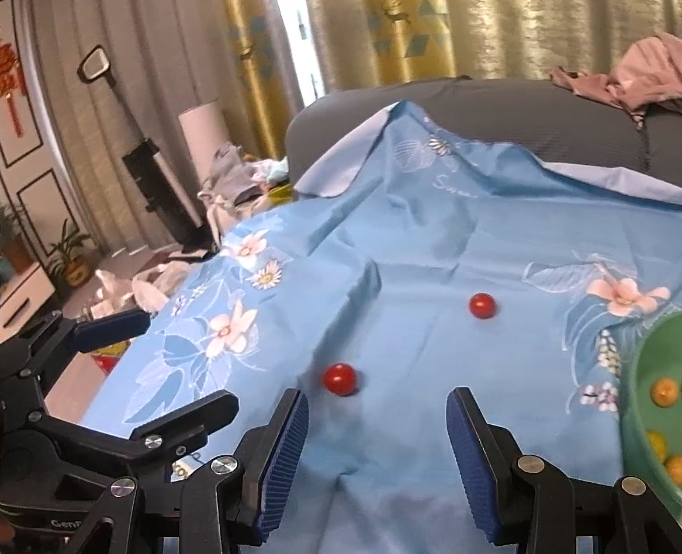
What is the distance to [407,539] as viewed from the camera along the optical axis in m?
0.18

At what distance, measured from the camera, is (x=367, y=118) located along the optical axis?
68.5 centimetres

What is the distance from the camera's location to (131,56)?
1185 millimetres

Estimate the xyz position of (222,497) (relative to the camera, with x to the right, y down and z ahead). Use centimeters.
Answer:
(-2.8, 4.8, 6.6)

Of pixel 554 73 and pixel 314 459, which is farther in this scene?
pixel 554 73

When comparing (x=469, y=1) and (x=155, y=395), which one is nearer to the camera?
(x=155, y=395)

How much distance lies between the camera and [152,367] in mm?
421

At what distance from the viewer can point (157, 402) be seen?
0.37 m

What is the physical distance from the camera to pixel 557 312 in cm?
33.4

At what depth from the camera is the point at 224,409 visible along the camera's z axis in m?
0.15

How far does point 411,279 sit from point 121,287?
0.83 m

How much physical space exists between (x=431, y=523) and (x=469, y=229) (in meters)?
0.41

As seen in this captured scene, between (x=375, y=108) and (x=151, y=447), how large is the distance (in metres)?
0.71

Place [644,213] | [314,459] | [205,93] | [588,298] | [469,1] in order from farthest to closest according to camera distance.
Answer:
[205,93]
[469,1]
[644,213]
[588,298]
[314,459]

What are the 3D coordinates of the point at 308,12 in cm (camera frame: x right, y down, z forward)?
(-12.6, -82.6, 90.2)

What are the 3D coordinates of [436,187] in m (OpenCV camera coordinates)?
(0.173, -0.168, 0.637)

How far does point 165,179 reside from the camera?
1303mm

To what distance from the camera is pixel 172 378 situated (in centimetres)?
39.4

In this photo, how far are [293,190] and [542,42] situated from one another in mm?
830

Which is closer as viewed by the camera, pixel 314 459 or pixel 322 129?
pixel 314 459

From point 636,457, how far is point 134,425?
1.566 feet

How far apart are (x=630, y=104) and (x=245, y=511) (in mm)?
750

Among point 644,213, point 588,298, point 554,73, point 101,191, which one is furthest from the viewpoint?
point 101,191
